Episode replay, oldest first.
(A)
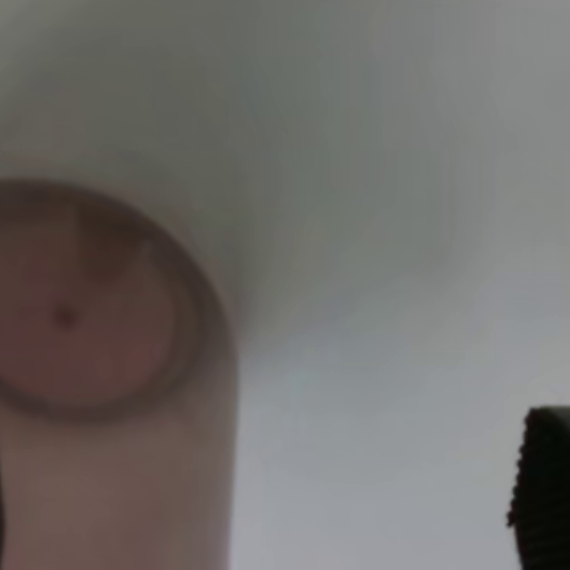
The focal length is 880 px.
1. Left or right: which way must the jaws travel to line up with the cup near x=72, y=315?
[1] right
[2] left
[2] left
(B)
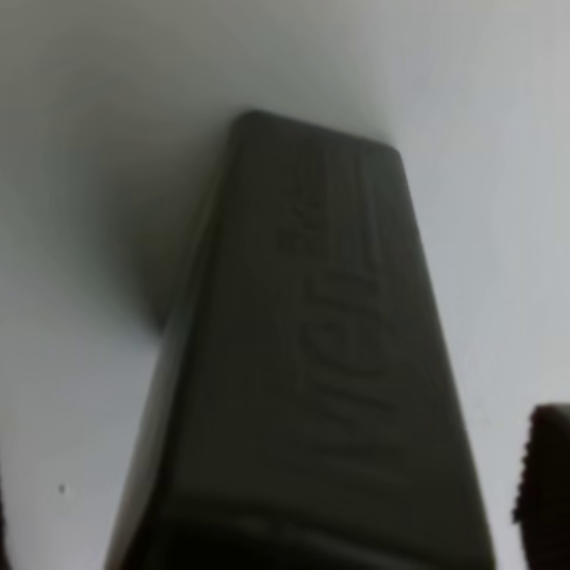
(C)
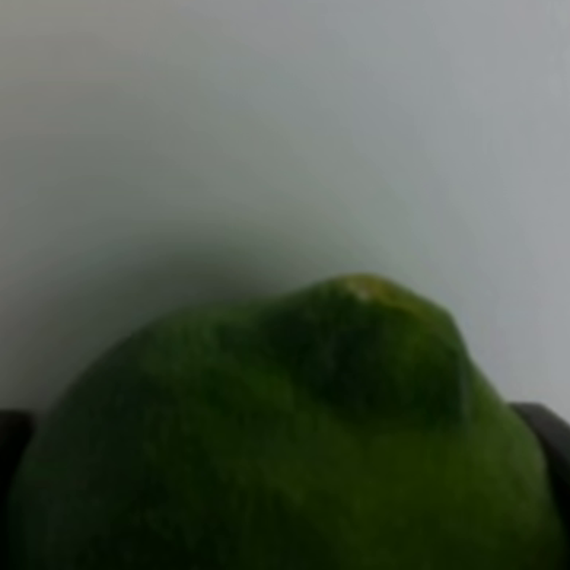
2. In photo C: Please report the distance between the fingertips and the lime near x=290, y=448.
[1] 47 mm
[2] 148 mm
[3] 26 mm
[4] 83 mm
[1] 47 mm
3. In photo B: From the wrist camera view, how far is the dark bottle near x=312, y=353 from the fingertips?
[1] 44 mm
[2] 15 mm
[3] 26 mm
[3] 26 mm
